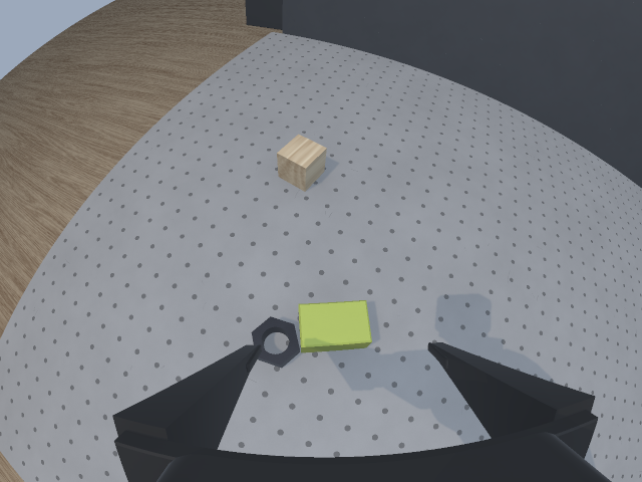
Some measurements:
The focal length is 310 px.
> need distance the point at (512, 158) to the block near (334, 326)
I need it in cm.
Roughly 33.6 centimeters.
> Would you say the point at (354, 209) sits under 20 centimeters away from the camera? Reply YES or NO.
NO
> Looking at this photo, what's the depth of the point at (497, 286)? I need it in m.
The point at (497, 286) sits about 0.265 meters away.
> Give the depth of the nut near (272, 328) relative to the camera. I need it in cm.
22.5 centimeters or so.
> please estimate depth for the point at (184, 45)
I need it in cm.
About 191.0 centimeters from the camera.
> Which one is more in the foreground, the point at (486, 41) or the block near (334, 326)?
That's the block near (334, 326).
